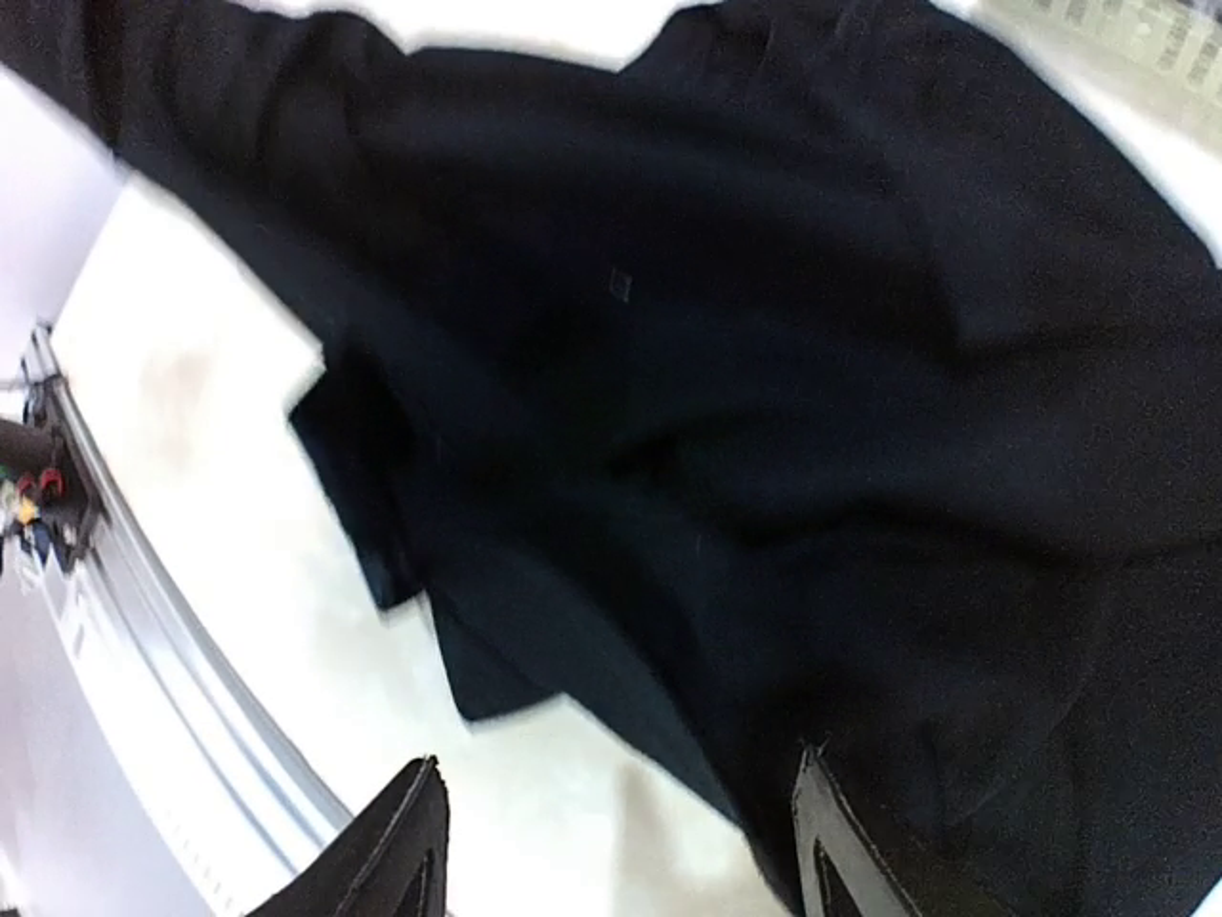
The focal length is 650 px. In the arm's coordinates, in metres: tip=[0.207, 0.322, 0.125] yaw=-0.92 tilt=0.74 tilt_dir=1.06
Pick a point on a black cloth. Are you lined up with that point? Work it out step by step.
Black cloth: pixel (766, 392)
Where the gripper would land if lowered straight down: (735, 703)
Error right in the picture ≈ 0.015 m
Error up in the picture ≈ 0.095 m
Picture right, in the arm's axes = (cos(yaw), sin(yaw)) = (cos(-0.92), sin(-0.92)) = (0.606, -0.796)
Picture up, in the arm's axes = (-sin(yaw), cos(yaw)) = (0.796, 0.606)
Move = error right × picture right + error up × picture up = 0.015 × (0.606, -0.796) + 0.095 × (0.796, 0.606) = (0.085, 0.046) m
Goal = tip + move = (0.207, 0.322) + (0.085, 0.046) = (0.292, 0.368) m
Distance to move = √(0.085² + 0.046²) = 0.097 m
Lined up (within 0.02 m)? 0.097 ≥ 0.02, so no
